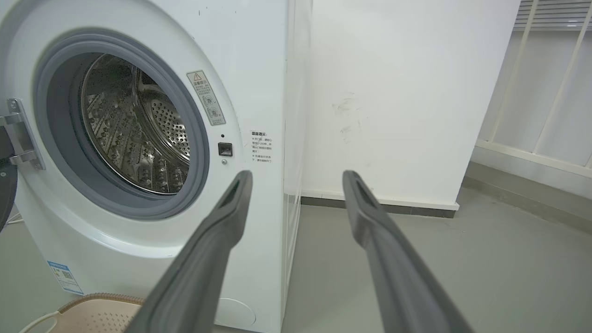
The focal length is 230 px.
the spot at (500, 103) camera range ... 125 centimetres
